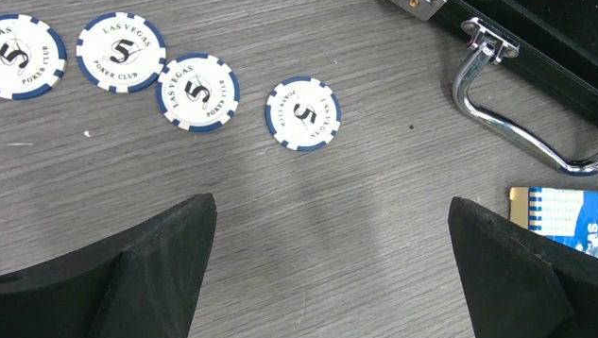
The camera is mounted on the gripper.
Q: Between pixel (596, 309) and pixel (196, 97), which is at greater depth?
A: Pixel (196, 97)
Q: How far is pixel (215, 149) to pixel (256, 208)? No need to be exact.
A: About 4 cm
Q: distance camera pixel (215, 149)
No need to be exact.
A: About 21 cm
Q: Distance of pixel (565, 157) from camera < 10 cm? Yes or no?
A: No
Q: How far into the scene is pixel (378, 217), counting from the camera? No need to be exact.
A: About 22 cm
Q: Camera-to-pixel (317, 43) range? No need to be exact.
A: About 22 cm
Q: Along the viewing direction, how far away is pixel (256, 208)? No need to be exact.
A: About 21 cm
